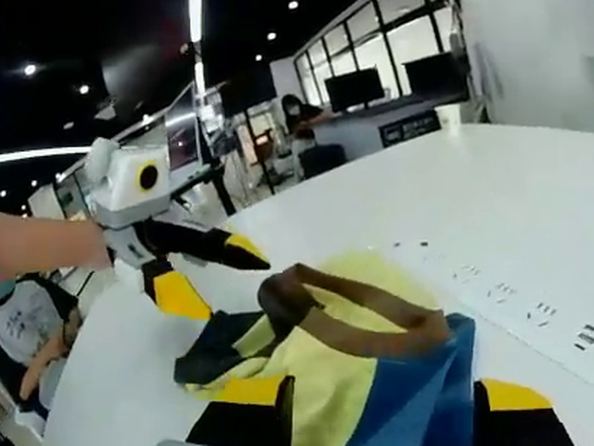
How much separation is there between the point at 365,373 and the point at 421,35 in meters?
4.147

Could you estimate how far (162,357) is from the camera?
0.318 meters

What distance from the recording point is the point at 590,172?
306 millimetres

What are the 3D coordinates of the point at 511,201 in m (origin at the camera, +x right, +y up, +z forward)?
(0.275, 0.033, 0.327)

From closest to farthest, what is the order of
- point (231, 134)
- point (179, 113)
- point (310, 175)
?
1. point (179, 113)
2. point (310, 175)
3. point (231, 134)

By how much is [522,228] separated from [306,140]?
3077 mm

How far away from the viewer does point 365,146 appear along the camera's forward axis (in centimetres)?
230.5

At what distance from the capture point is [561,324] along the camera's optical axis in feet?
0.484

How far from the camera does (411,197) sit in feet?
1.497

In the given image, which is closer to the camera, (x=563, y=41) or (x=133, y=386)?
(x=133, y=386)

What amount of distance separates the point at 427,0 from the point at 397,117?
7.147ft

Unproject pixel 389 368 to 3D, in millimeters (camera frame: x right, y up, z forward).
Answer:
(50, -84, 155)

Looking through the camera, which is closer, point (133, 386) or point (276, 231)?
point (133, 386)

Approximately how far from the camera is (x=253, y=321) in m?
0.306

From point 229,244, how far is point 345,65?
5.451 meters

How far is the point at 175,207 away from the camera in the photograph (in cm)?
31.5

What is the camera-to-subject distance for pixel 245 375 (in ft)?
0.668

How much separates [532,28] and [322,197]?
7.296 ft

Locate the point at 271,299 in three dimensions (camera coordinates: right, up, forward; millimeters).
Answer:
(-21, -59, 234)

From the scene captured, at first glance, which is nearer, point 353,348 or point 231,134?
point 353,348

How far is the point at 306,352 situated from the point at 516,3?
8.527ft

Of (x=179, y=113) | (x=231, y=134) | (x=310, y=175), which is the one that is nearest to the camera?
(x=179, y=113)

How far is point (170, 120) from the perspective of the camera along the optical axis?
36.94 inches
